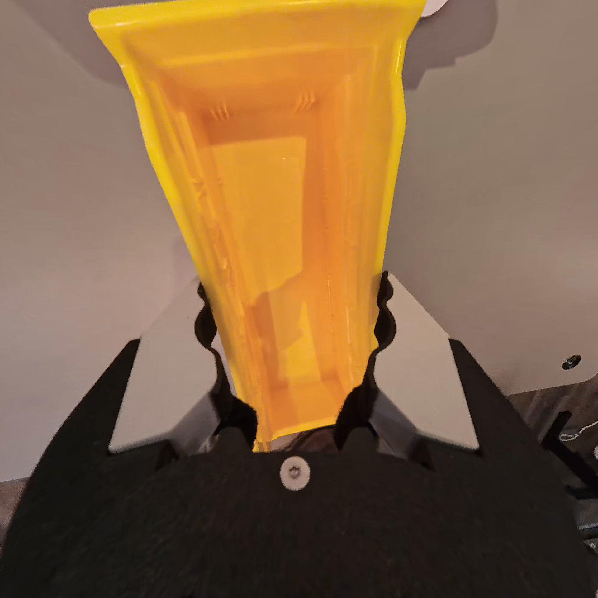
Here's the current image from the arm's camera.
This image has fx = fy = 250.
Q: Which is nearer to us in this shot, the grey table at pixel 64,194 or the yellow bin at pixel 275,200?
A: The yellow bin
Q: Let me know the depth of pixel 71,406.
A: 370 mm
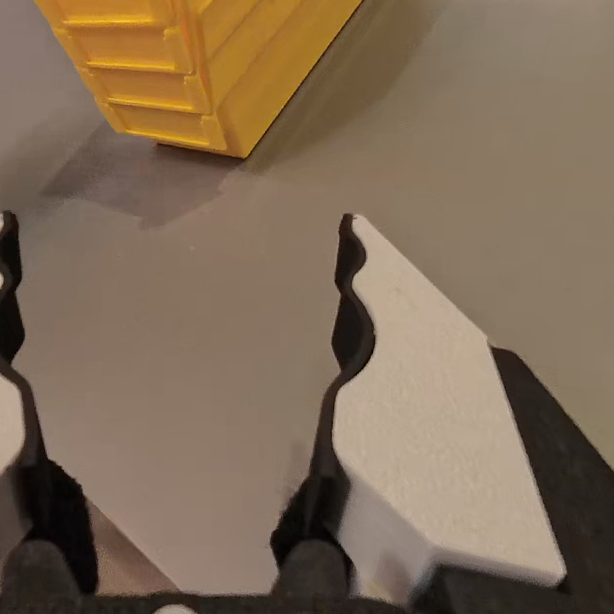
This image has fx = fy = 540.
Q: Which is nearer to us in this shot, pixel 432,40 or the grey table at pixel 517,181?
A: The grey table at pixel 517,181
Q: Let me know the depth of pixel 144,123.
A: 320 mm
